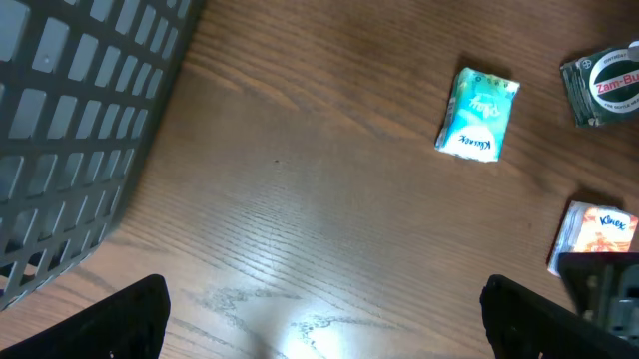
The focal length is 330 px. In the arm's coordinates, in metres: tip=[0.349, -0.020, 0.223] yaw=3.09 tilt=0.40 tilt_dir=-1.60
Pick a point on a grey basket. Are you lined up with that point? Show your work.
Grey basket: pixel (92, 51)
Where the gripper would land: (323, 200)
Offset right in the image ~ -0.131 m
Offset up in the image ~ 0.100 m
Image right, in the arm's axes = (cos(yaw), sin(yaw)) = (cos(3.09), sin(3.09)) = (-0.999, 0.052)
Image up, in the arm's axes = (-sin(yaw), cos(yaw)) = (-0.052, -0.999)
Move = offset right * image right + offset up * image up = -0.131 * (-0.999, 0.052) + 0.100 * (-0.052, -0.999) = (0.126, -0.107) m
Target = tip + move = (0.349, -0.020) + (0.126, -0.107) = (0.475, -0.127) m
Distance to move = sqrt(0.126**2 + (-0.107)**2) = 0.165 m
Lined up (within 0.02 m)? 0.165 >= 0.02, so no
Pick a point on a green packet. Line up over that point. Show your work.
Green packet: pixel (600, 75)
Where the gripper would land: (323, 200)
Offset right in the image ~ 0.245 m
Offset up in the image ~ 0.120 m
Image right, in the arm's axes = (cos(yaw), sin(yaw)) = (cos(3.09), sin(3.09)) = (-0.999, 0.052)
Image up, in the arm's axes = (-sin(yaw), cos(yaw)) = (-0.052, -0.999)
Move = offset right * image right + offset up * image up = 0.245 * (-0.999, 0.052) + 0.120 * (-0.052, -0.999) = (-0.251, -0.107) m
Target = tip + move = (0.349, -0.020) + (-0.251, -0.107) = (0.098, -0.127) m
Distance to move = sqrt((-0.251)**2 + (-0.107)**2) = 0.273 m
Lined up before moving (within 0.02 m)? 0.273 >= 0.02, so no
